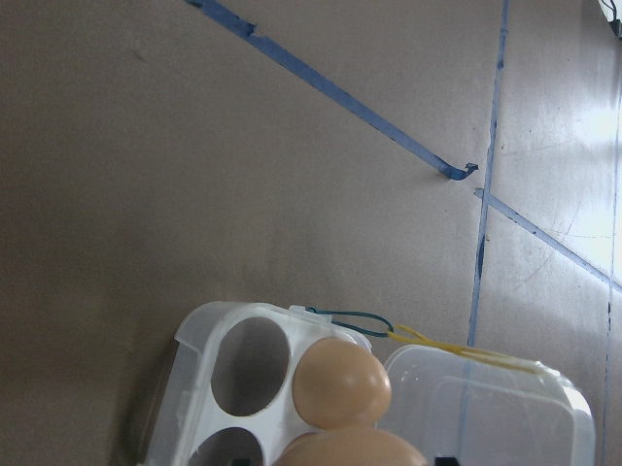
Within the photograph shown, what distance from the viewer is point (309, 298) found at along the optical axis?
0.261 metres

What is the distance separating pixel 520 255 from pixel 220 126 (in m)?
0.357

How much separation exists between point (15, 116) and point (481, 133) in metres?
0.362

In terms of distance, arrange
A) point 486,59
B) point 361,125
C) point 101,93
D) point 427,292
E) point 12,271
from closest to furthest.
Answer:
point 12,271, point 101,93, point 361,125, point 427,292, point 486,59

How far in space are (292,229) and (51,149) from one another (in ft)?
0.406

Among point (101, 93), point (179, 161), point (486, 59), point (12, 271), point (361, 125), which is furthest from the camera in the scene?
point (486, 59)

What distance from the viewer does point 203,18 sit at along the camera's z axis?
0.219 m

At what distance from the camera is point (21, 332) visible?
6.46 inches

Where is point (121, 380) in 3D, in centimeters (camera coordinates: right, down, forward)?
(-7.9, 6.0, 18.8)

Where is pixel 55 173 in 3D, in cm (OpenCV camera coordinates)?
(-9.8, -2.4, 17.3)

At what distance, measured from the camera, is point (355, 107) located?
0.293m

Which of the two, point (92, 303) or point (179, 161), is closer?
point (92, 303)

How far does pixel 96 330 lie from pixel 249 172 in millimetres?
104

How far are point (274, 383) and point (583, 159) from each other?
57.6cm

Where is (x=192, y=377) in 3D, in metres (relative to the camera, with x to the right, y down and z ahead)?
(-0.047, 0.056, 0.180)

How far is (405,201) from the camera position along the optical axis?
0.328 meters

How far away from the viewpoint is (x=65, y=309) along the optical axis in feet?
0.572

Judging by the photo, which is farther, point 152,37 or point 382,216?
point 382,216

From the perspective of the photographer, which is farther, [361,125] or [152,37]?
[361,125]

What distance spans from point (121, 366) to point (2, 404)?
0.140 feet

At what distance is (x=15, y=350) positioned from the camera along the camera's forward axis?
6.40 inches

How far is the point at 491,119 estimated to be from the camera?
0.424m

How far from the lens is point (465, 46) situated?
15.47 inches
